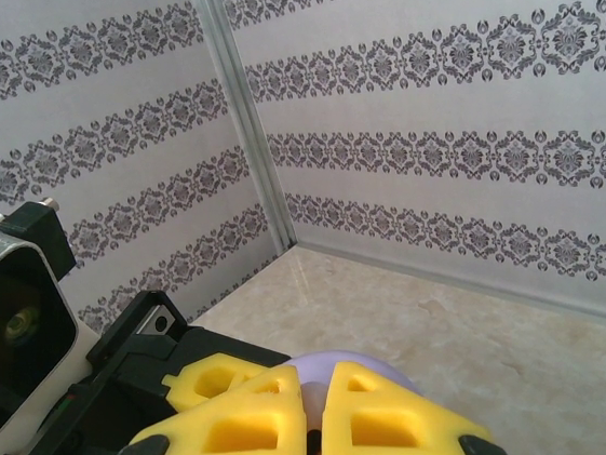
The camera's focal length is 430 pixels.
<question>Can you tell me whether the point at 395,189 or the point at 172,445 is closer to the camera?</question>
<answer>The point at 172,445.</answer>
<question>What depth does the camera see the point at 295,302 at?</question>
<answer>About 74.5 centimetres.</answer>
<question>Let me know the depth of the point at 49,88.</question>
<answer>About 62.9 centimetres.</answer>
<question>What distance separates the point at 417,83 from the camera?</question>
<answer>About 58.3 centimetres.</answer>
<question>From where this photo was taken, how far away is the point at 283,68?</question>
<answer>About 74.8 centimetres.</answer>
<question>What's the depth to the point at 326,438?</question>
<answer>About 6.3 centimetres.</answer>
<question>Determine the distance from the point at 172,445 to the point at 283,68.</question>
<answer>About 75.4 centimetres.</answer>
